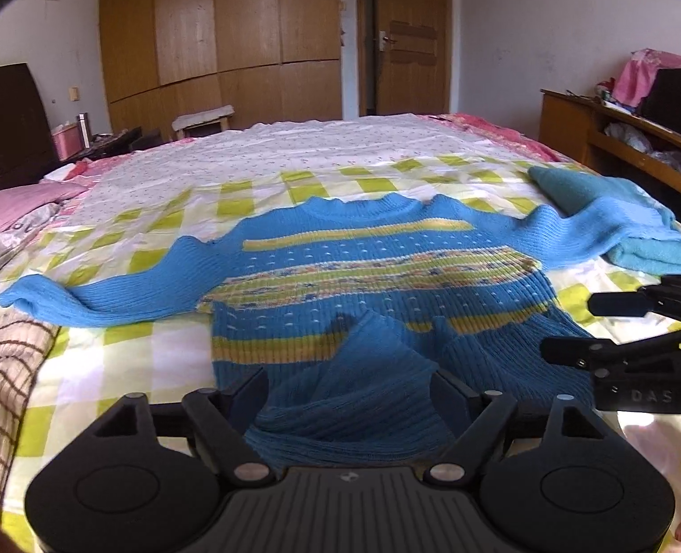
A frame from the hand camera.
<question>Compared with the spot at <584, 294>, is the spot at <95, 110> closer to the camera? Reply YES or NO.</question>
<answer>NO</answer>
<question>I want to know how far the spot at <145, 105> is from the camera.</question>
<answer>1.8 metres</answer>
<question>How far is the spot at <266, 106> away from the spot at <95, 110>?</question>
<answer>1.2 metres</answer>
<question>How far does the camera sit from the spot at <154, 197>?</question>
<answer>0.6 metres</answer>
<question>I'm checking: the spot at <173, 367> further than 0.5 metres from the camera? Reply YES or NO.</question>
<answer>NO</answer>
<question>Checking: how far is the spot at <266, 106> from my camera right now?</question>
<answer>2.0 metres</answer>
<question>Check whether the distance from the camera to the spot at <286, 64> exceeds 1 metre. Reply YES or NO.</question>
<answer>YES</answer>
